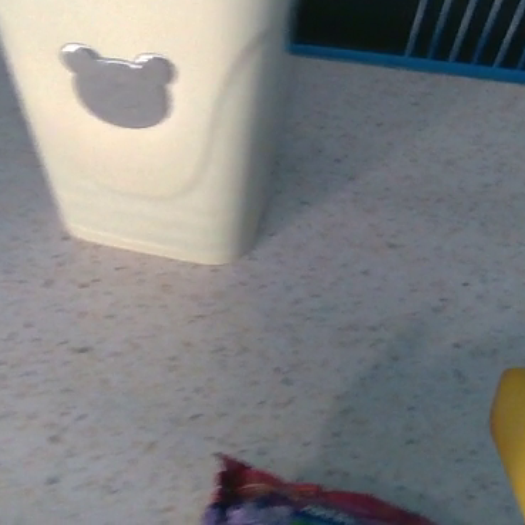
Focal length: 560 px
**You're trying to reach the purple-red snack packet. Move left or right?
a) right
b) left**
a

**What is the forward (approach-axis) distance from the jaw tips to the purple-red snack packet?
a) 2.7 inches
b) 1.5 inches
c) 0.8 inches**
a

